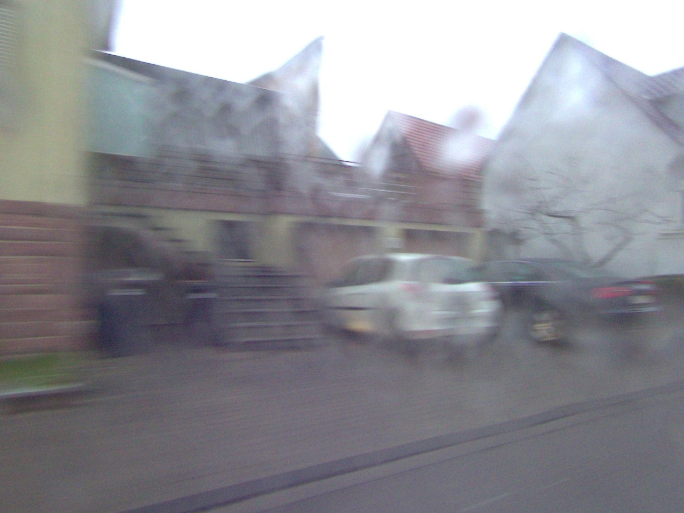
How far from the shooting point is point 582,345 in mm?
7643

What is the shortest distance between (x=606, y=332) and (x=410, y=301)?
438cm

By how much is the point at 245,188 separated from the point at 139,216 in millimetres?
3442

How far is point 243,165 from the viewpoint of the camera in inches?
387

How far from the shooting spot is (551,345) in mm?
7704

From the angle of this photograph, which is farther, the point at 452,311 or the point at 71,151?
the point at 452,311

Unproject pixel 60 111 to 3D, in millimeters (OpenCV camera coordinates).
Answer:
(-3502, -1721, 5492)

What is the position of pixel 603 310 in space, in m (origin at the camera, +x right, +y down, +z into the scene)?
(3.97, 0.79, 7.25)

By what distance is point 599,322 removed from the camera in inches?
287

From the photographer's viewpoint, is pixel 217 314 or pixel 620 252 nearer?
pixel 217 314

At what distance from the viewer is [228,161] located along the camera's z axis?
9.65m

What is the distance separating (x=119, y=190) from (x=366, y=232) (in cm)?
541

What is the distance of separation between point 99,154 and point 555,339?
8.73 meters

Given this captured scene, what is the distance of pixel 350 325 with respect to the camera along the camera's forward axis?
323 inches

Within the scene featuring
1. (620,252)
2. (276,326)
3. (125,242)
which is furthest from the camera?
(620,252)

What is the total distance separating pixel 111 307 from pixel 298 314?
2.92 meters

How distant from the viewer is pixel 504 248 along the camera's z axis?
20313 millimetres

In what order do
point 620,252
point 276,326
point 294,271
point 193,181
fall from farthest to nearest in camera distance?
point 620,252 > point 294,271 > point 193,181 > point 276,326

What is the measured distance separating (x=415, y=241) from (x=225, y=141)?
16.8 ft

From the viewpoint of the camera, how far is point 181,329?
7.22 metres

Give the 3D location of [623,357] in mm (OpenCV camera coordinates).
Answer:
(4118, 1421, 7020)

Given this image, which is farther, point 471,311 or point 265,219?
point 265,219

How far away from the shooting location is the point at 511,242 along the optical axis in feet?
65.9
